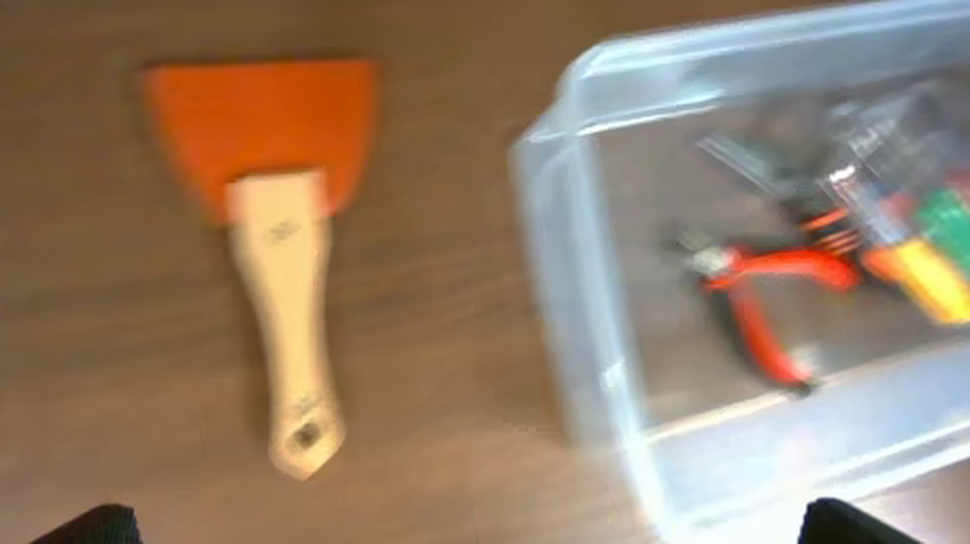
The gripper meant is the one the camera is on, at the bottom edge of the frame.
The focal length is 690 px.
1. The gripper needs to line up with the orange-bladed scraper; what side-to-side move does that take?
About 9.2 cm left, I think.
2. How far off is the container @ (932,396) from the hand's fingertips?
Distance is 36.0 cm.
3. Gripper-frame vertical error to the orange-bladed scraper?
Go 0.7 cm up.
4. how far do I still have to push forward to be even with the orange-bladed scraper
Roughly 23.4 cm ahead of the tips.
